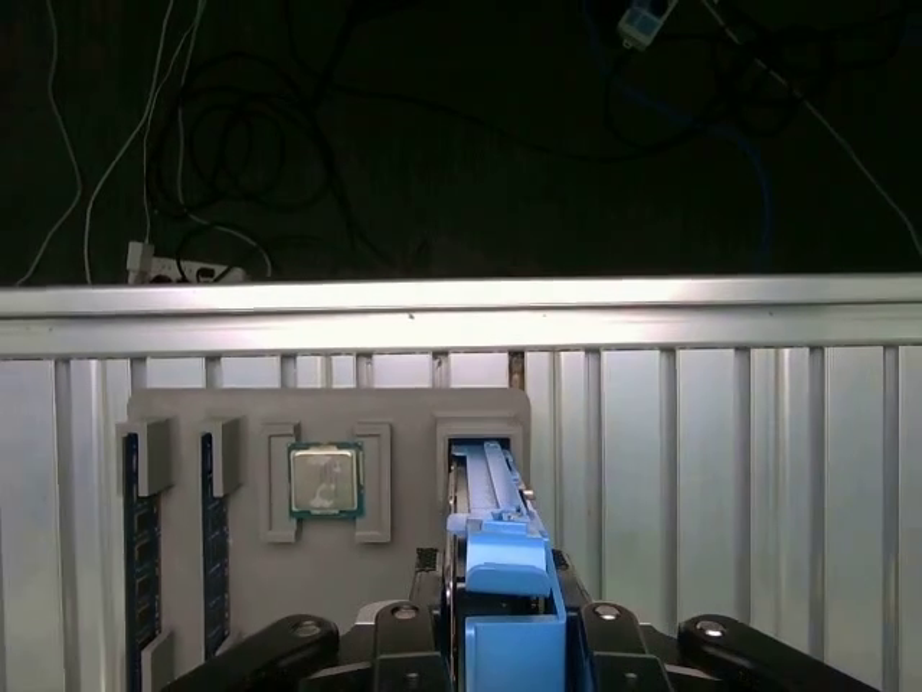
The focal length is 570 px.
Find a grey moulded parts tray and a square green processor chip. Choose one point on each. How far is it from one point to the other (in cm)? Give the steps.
Grey moulded parts tray: pixel (411, 411), depth ≈ 29.2 cm
Square green processor chip: pixel (323, 479), depth ≈ 27.9 cm
Offset across the image ≈ 5.3 cm
Depth offset = 29.2 - 27.9 = 1.3 cm
Total distance = √(offset across the image² + depth offset²) = √(5.3² + 1.3²) = 5.5 cm
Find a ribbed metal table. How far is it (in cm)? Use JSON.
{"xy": [721, 476], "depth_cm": 30.1}
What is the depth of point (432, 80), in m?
1.11
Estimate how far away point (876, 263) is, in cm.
113.8
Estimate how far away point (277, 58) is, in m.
1.12
